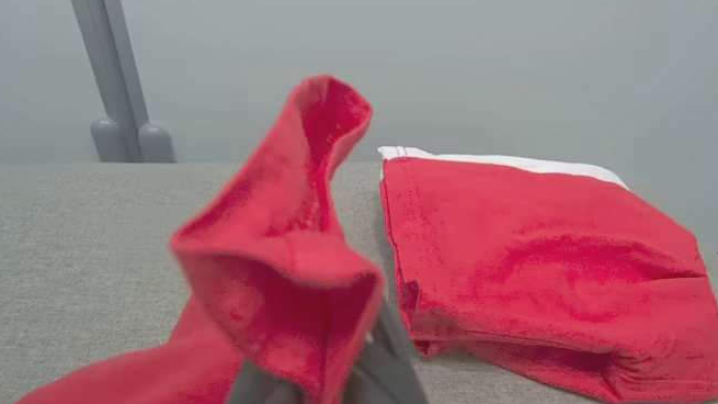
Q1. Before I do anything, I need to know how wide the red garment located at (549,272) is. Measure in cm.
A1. 15.4

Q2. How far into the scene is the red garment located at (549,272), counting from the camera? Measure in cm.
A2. 26.4

